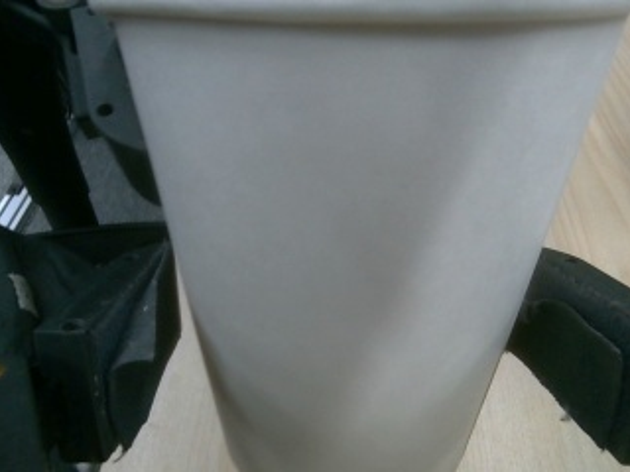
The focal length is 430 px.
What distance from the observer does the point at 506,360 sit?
0.653 feet

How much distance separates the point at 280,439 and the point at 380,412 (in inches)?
0.80

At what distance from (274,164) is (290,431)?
0.164 feet

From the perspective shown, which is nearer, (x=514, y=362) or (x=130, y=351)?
(x=130, y=351)

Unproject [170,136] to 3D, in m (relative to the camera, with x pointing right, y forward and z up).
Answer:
(-0.018, 0.051, 0.012)

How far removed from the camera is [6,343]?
0.861 ft

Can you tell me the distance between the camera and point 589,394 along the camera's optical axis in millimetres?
73

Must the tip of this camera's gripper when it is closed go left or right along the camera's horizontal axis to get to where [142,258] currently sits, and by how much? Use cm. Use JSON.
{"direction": "left", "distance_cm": 3.9}

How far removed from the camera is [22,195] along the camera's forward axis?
3.546 ft

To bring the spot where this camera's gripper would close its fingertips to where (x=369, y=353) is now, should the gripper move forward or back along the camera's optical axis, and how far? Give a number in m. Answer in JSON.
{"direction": "back", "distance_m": 0.051}

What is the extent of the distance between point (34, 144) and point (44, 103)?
1.92 inches

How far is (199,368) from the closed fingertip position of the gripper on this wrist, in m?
0.12

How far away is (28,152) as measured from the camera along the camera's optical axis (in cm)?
40.5

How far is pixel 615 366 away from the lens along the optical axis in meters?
0.07

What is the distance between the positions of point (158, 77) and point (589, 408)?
3.30 inches

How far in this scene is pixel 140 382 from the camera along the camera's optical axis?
7.0 cm

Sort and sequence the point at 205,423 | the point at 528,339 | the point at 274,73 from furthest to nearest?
the point at 205,423
the point at 528,339
the point at 274,73

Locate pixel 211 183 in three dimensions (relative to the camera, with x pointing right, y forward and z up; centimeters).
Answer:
(-1.3, 5.2, 0.6)

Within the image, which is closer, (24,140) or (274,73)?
(274,73)

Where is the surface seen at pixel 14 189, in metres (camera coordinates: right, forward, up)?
(-0.791, 1.096, 0.122)

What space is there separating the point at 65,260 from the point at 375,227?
1.222ft

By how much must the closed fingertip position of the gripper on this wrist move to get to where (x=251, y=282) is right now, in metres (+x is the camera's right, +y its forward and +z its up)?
(-0.014, -0.055, 0.000)

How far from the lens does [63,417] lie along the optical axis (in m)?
0.06

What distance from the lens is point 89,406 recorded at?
0.06 meters

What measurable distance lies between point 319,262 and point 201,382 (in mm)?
164

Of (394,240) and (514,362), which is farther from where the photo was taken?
(514,362)

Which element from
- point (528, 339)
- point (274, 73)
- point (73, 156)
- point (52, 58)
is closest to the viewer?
point (274, 73)
